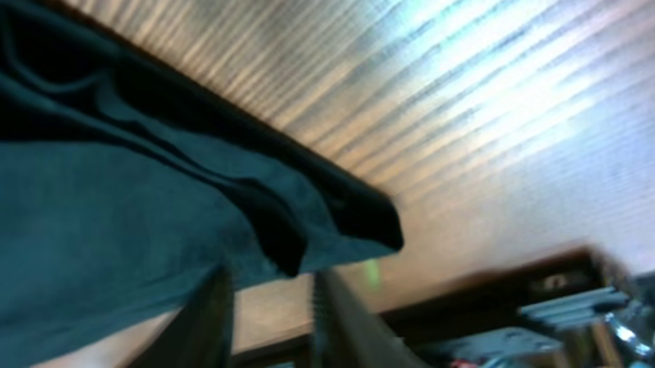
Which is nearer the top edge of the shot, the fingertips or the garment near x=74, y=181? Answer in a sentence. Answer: The garment near x=74, y=181 is closer to the top edge than the fingertips.
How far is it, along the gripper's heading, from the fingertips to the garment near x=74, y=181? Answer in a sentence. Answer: Measured along the approach axis, the fingertips are short of the garment near x=74, y=181 by 6.8 centimetres.
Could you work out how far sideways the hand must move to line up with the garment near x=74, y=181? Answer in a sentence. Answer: The lateral offset of the garment near x=74, y=181 from the gripper fingertips is 7.7 centimetres to the left.
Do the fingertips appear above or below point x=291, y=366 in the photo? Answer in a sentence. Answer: The fingertips appear above point x=291, y=366 in the photo.
